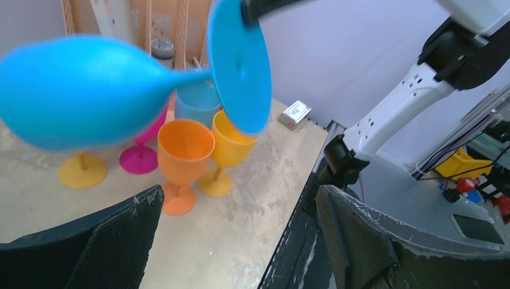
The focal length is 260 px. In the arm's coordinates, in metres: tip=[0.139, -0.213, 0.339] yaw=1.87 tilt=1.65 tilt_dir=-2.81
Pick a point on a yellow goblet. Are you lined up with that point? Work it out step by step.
Yellow goblet: at (234, 144)
Where the gripper would land if it went straight down: below the picture
Error right in the picture ~ 0.021 m
Error up in the picture ~ 0.210 m
Picture right, in the arm's axes = (cos(yaw), sin(yaw)) = (cos(1.87), sin(1.87)) = (-0.295, 0.956)
Picture up, in the arm's axes = (-sin(yaw), cos(yaw)) = (-0.956, -0.295)
Move = error right * picture right + error up * picture up = 0.021 * (-0.295, 0.956) + 0.210 * (-0.956, -0.295) = (-0.207, -0.042) m
Goal = tip + move = (0.139, -0.213) + (-0.207, -0.042) = (-0.068, -0.255) m
Distance to move = sqrt((-0.207)**2 + (-0.042)**2) = 0.211 m
Lined up (within 0.02 m)? 0.211 >= 0.02, so no
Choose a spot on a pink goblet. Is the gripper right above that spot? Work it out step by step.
Pink goblet: at (139, 156)
Where the gripper would land if it went straight down: below the picture
Error right in the picture ~ -0.143 m
Error up in the picture ~ 0.274 m
Picture right, in the arm's axes = (cos(yaw), sin(yaw)) = (cos(1.87), sin(1.87)) = (-0.295, 0.956)
Picture up, in the arm's axes = (-sin(yaw), cos(yaw)) = (-0.956, -0.295)
Move = error right * picture right + error up * picture up = -0.143 * (-0.295, 0.956) + 0.274 * (-0.956, -0.295) = (-0.220, -0.218) m
Goal = tip + move = (0.139, -0.213) + (-0.220, -0.218) = (-0.081, -0.431) m
Distance to move = sqrt((-0.220)**2 + (-0.218)**2) = 0.310 m
Lined up (within 0.02 m)? 0.310 >= 0.02, so no
